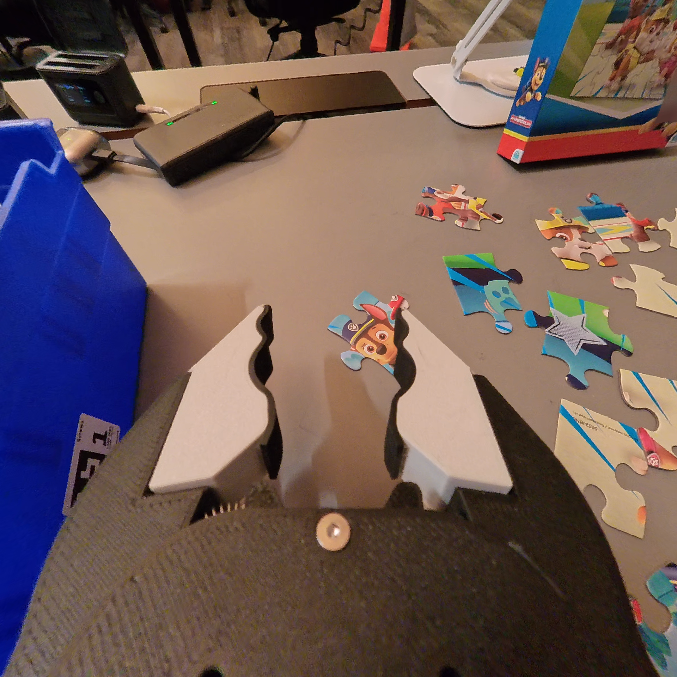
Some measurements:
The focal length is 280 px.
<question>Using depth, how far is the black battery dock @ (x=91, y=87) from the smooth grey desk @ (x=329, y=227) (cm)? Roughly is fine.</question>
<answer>approx. 30cm</answer>
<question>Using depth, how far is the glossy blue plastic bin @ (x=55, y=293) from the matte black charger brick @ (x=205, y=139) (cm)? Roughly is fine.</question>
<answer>approx. 23cm</answer>
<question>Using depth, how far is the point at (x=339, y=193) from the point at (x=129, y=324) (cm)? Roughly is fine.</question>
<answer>approx. 21cm</answer>
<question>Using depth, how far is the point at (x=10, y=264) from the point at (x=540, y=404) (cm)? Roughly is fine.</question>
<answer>approx. 26cm</answer>
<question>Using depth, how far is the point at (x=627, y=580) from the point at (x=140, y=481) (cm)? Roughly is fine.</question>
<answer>approx. 21cm</answer>
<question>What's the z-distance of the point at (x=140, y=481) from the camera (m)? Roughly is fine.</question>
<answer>approx. 0.06m</answer>
